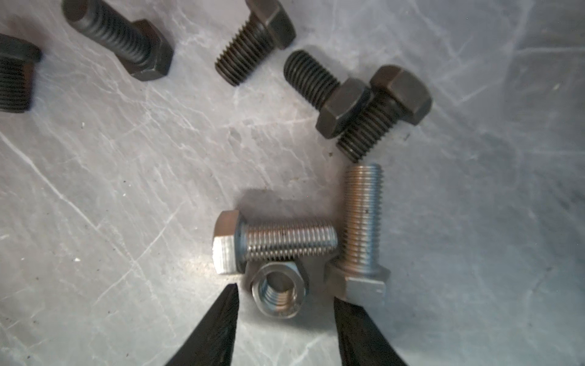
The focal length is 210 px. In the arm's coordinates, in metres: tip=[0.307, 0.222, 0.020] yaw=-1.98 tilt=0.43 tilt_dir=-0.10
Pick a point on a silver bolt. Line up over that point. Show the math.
Silver bolt: at (283, 242)
Where the gripper would land: (284, 293)
Gap right in the image ≈ 0.001 m
Gap up in the image ≈ 0.026 m
Image right, in the arm's axes = (cos(yaw), sin(yaw)) = (cos(-1.98), sin(-1.98)) = (-0.398, -0.917)
Image up, in the arm's axes = (-sin(yaw), cos(yaw)) = (0.917, -0.398)
Move = gap right · image right + gap up · image up = 0.001 · (-0.398, -0.917) + 0.026 · (0.917, -0.398) = (0.023, -0.011) m
New position = tip + move = (0.307, 0.222) + (0.023, -0.011) = (0.330, 0.211) m
Length of the move = √(0.023² + (-0.011)²) = 0.025 m
Lined up before the move (within 0.02 m)? 0.025 ≥ 0.02, so no
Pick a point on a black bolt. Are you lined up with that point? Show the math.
Black bolt: at (267, 32)
Where the gripper would land: (284, 293)
Gap right in the image ≈ -0.005 m
Gap up in the image ≈ 0.105 m
Image right, in the arm's axes = (cos(yaw), sin(yaw)) = (cos(-1.98), sin(-1.98)) = (-0.398, -0.917)
Image up, in the arm's axes = (-sin(yaw), cos(yaw)) = (0.917, -0.398)
Move = gap right · image right + gap up · image up = -0.005 · (-0.398, -0.917) + 0.105 · (0.917, -0.398) = (0.098, -0.037) m
New position = tip + move = (0.307, 0.222) + (0.098, -0.037) = (0.405, 0.185) m
Length of the move = √(0.098² + (-0.037)²) = 0.105 m
Lined up (within 0.02 m)? 0.105 ≥ 0.02, so no
